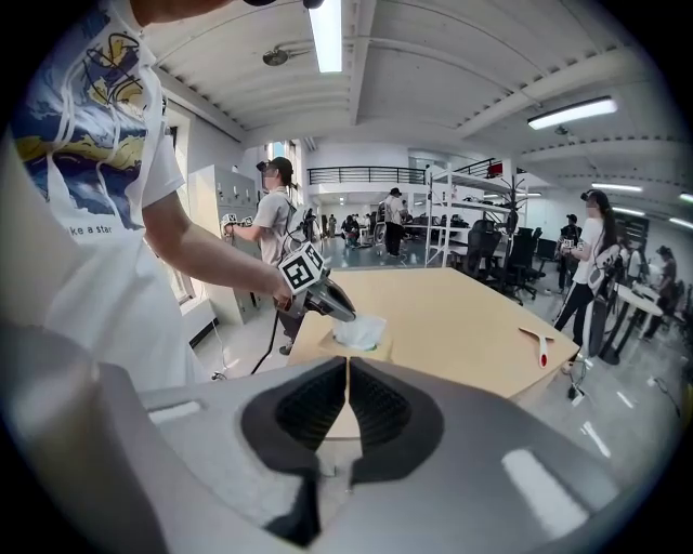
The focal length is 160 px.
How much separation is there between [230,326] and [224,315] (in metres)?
0.153

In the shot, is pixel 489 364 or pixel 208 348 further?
pixel 208 348

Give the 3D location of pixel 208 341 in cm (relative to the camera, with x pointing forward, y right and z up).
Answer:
(147.2, -160.5, -76.0)

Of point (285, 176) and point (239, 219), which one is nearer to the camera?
point (285, 176)

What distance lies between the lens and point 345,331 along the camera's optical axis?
0.378 metres

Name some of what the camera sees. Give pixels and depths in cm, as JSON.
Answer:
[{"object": "tissue", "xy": [360, 330], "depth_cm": 37.3}, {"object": "box", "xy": [370, 350], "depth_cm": 35.1}]

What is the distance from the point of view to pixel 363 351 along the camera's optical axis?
0.348 metres

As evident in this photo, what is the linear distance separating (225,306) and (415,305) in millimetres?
2070

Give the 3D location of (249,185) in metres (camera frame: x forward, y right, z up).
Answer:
(1.920, -1.374, 1.261)

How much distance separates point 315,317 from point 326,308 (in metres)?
0.328

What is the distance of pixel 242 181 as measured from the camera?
1.736 m

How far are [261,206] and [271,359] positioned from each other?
51.38 inches

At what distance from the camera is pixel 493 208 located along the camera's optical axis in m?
2.110

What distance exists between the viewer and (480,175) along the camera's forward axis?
5.372 metres

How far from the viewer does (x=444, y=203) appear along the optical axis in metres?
2.289

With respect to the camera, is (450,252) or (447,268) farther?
(450,252)

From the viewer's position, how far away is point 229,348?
1402 mm

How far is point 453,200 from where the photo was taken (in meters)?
2.099
